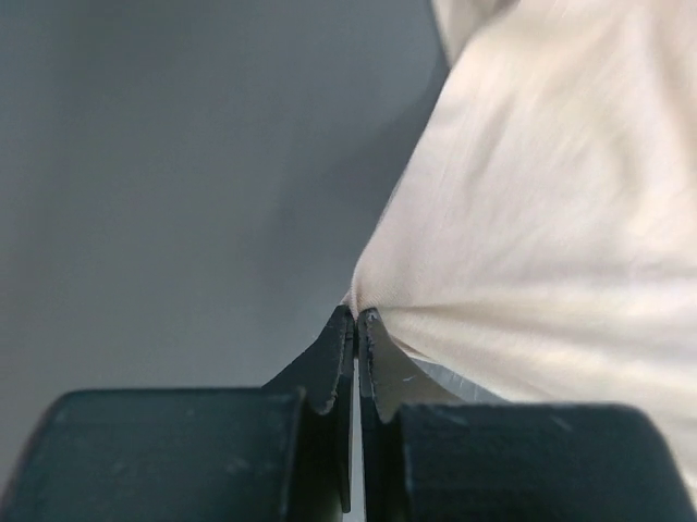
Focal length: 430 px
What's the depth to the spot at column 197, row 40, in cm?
18.3
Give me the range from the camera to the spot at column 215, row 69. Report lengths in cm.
18.5
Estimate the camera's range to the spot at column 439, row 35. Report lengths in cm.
19.0
